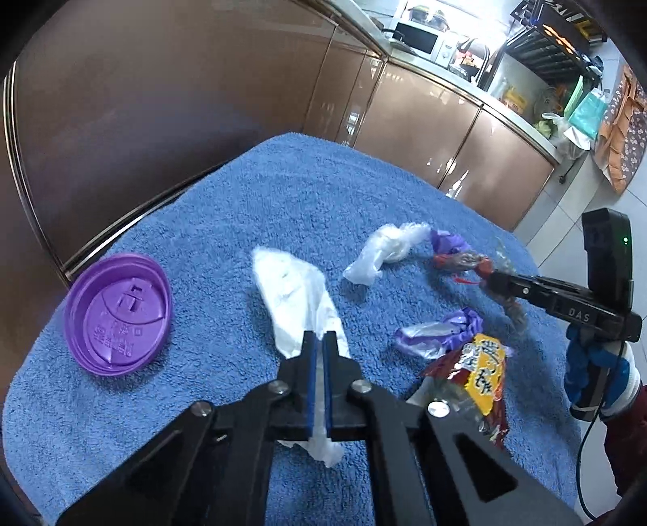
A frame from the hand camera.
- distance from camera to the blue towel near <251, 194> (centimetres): 25.2
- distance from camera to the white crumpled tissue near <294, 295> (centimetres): 15.0
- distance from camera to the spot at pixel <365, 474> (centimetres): 10.8
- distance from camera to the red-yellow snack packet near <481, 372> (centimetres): 11.7
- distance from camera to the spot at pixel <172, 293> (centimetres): 15.3
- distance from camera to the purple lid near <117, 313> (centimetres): 12.2
